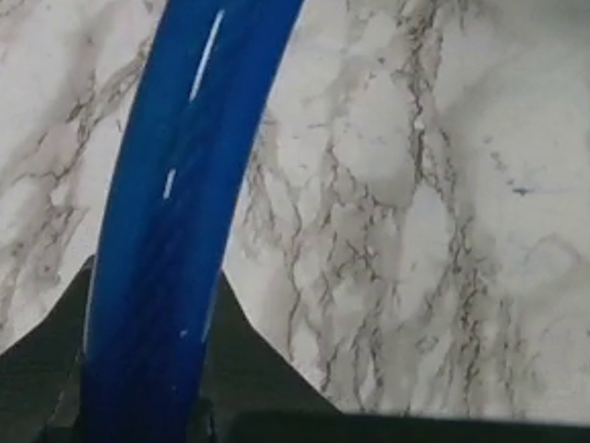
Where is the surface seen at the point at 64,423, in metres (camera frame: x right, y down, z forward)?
(-0.021, 0.019, 0.072)

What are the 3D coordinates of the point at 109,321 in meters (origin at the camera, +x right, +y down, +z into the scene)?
(-0.019, 0.010, 0.080)

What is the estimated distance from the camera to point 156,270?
0.258 feet

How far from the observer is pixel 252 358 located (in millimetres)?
95

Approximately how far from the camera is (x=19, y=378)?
8.5 centimetres

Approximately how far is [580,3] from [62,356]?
0.467 meters

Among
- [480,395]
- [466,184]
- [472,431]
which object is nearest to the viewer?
[472,431]

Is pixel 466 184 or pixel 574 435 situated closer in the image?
pixel 574 435

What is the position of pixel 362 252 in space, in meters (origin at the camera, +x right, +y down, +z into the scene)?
(0.035, 0.016, 0.443)

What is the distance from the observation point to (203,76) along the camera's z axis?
7.6 centimetres

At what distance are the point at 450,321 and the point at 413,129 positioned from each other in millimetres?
110

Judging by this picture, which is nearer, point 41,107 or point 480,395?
point 480,395

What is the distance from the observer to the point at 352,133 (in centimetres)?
46.4

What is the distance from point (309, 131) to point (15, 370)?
1.262 ft

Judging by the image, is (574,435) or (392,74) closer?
(574,435)

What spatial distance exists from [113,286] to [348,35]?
0.424 m

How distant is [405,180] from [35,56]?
23.6 cm

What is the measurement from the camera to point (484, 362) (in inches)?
16.81

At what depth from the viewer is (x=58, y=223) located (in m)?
0.445

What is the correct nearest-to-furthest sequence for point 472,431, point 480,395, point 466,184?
point 472,431
point 480,395
point 466,184

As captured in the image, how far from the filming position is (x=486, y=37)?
484 mm

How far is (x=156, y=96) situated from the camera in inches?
3.01

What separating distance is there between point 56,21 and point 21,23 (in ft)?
0.074
